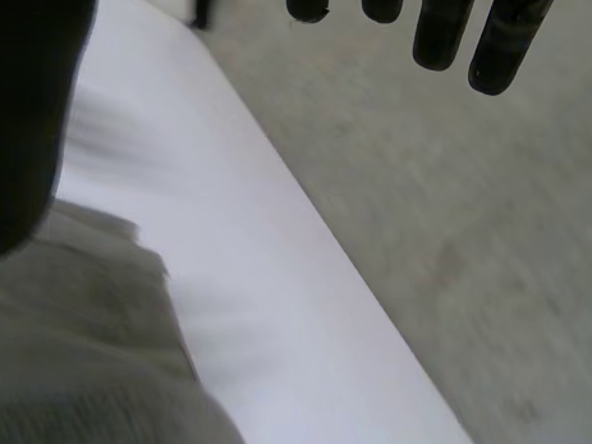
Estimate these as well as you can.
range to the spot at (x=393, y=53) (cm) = 69.8
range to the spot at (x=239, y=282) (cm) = 44.0
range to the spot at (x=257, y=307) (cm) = 43.3
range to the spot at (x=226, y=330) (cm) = 38.1
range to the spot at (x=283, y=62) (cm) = 78.9
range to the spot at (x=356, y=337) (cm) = 54.5
